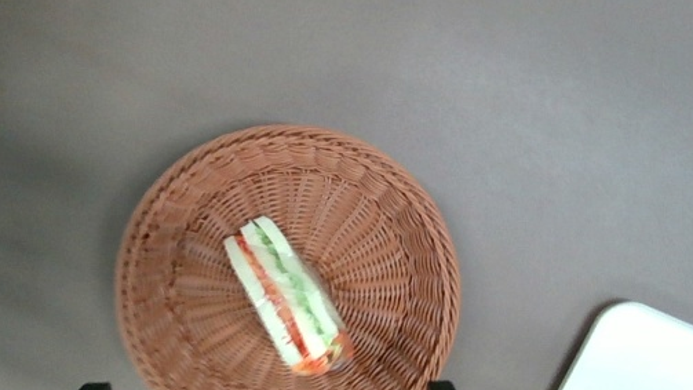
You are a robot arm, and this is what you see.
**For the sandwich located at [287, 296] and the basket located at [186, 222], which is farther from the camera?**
basket

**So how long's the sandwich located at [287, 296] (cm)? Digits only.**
14.4

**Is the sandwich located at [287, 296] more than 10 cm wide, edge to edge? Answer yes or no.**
No

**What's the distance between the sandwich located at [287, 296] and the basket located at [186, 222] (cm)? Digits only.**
13.2

